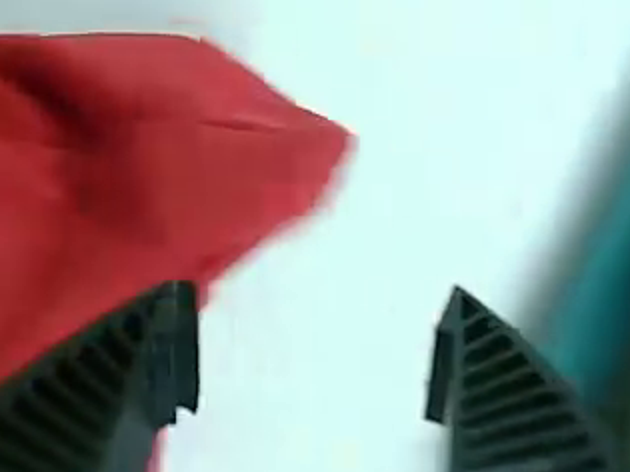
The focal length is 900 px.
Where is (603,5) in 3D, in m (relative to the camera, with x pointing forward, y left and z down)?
(0.237, -0.074, -0.060)

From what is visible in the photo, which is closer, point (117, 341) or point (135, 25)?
point (117, 341)

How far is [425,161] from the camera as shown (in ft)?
0.760

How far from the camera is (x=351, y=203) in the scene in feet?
0.751

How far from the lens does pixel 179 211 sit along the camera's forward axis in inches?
7.97

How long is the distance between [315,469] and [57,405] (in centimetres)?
13.6

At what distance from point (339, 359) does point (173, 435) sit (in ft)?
0.149

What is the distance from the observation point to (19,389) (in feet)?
0.343

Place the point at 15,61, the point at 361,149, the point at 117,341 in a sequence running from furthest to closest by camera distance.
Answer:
1. the point at 361,149
2. the point at 15,61
3. the point at 117,341

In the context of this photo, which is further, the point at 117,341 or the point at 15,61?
the point at 15,61

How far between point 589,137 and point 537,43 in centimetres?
2.8

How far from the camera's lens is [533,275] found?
23.8 centimetres

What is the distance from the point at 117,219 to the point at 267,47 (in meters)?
0.058

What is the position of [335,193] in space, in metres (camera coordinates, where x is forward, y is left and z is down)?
(0.228, -0.005, -0.011)

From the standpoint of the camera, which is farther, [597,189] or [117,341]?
[597,189]

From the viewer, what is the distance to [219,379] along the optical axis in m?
0.226

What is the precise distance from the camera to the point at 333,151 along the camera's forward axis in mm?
221

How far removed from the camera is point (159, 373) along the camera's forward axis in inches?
4.73

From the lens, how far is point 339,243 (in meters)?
0.229

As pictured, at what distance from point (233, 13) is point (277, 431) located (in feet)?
0.345

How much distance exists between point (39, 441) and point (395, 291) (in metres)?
0.144

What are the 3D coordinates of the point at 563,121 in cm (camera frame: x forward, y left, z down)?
(23.7, -6.4, -3.0)

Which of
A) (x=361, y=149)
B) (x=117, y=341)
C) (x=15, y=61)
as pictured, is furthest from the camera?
(x=361, y=149)
